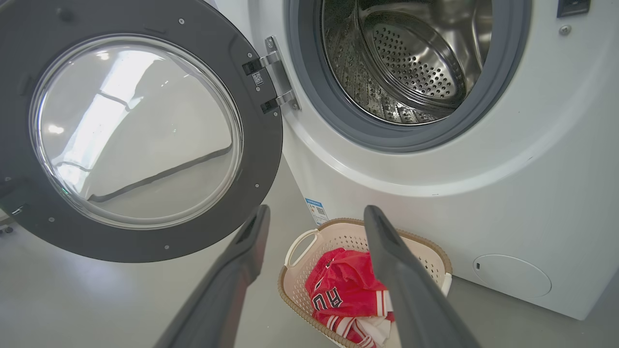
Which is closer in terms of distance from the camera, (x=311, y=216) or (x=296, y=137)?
(x=296, y=137)

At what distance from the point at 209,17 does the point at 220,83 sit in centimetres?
9.5

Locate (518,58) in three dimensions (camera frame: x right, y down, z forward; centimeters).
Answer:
(21.1, -11.3, 22.4)

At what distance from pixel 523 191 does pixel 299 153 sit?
1.316 feet

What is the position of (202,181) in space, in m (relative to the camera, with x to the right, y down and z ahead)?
(-0.188, 0.018, 0.428)

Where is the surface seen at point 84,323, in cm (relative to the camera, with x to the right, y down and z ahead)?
(-64.8, 44.7, 65.9)

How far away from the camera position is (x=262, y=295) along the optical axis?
600mm

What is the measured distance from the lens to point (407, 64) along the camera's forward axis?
540 millimetres

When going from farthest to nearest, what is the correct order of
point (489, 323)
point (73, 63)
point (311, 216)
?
point (311, 216) → point (489, 323) → point (73, 63)

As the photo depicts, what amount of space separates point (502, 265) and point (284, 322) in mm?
438

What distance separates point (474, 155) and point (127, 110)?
497 mm

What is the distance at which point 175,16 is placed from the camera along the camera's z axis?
33.0 cm

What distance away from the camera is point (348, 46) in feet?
1.728

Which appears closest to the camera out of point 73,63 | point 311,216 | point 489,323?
point 73,63

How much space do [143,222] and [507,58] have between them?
1.785 feet

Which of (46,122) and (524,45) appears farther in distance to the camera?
(46,122)

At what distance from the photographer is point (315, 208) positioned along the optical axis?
665 mm

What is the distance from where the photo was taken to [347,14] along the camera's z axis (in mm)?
505

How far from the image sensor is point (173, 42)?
0.338 m

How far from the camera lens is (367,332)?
415 mm

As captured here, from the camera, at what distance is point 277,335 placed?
50.3cm

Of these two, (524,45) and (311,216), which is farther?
(311,216)

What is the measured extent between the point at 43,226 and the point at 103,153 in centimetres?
13.6
